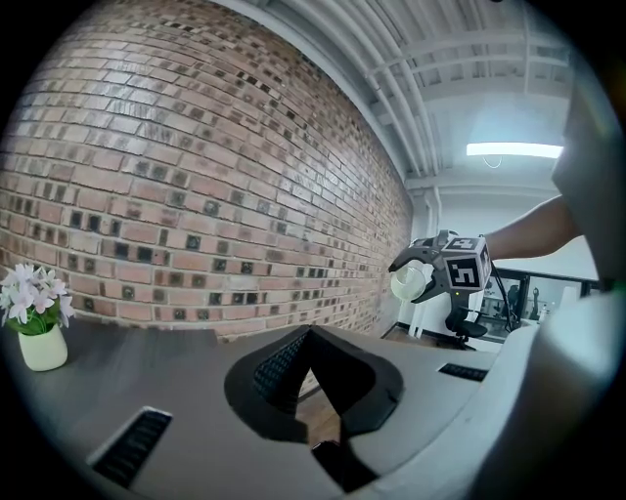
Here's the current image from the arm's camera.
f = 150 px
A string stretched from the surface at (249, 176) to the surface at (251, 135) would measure 175 millimeters.
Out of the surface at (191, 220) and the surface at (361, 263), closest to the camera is the surface at (191, 220).
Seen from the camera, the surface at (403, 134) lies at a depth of 1195 millimeters.
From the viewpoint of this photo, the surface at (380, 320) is 1711 millimeters away.
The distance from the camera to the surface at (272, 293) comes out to 605 millimeters.
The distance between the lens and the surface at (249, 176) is 489 millimeters.
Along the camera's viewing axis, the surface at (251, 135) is 465 millimeters out.
